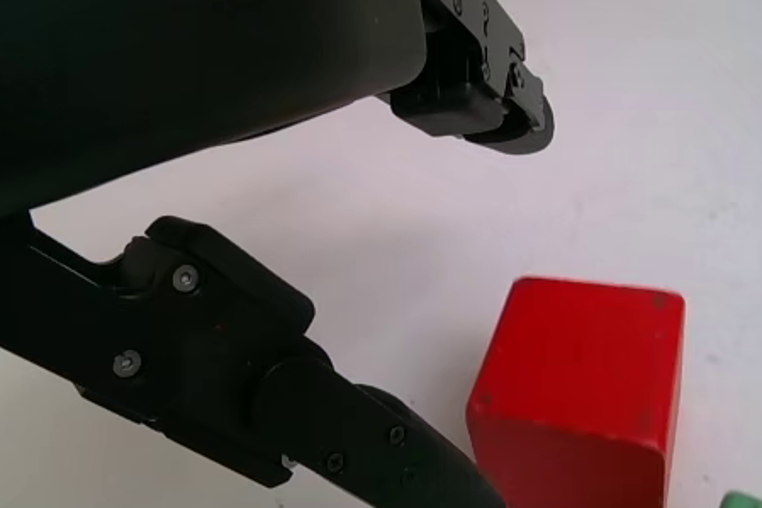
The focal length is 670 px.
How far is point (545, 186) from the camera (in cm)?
30.8
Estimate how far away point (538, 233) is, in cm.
28.7
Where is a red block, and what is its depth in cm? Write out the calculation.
Location: (577, 406)
Opposite edges: (471, 395), (676, 420)
Apparent size = sqrt((676 - 471)^2 + (420 - 395)^2) = 207 px
Actual size ≈ 5.0 cm
Depth = focal length * actual size / apparent size = 670 * 5.0 / 207 = 16.2 cm
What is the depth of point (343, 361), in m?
0.264
